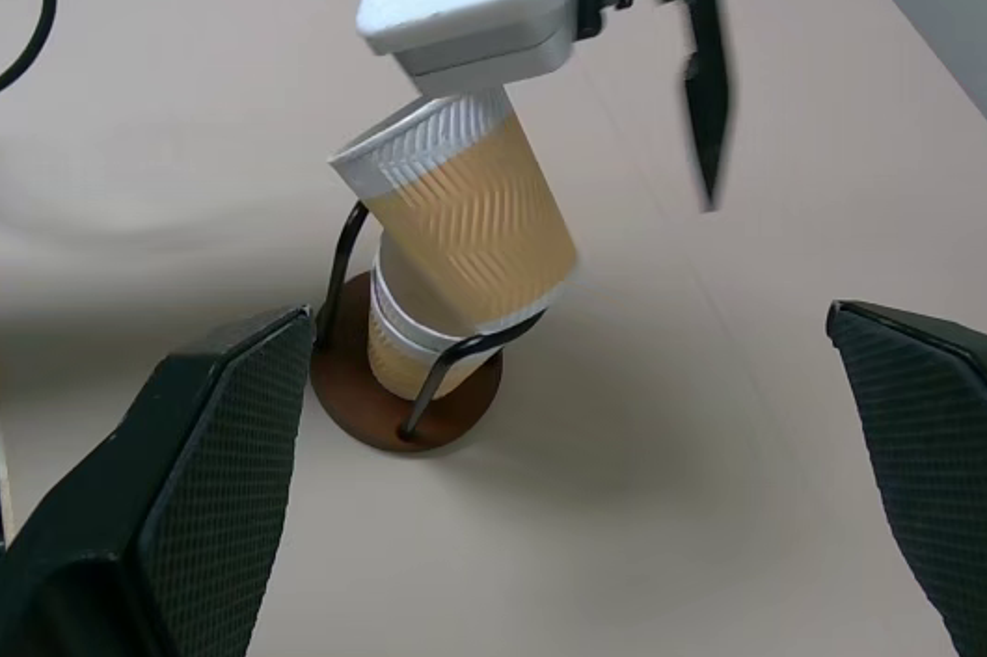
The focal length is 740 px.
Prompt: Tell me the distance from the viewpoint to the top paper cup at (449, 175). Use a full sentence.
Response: The camera depth at the top paper cup at (449, 175) is 23.0 cm.

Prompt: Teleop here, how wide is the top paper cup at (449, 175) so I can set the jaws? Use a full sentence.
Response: The real width of the top paper cup at (449, 175) is roughly 5.4 cm.

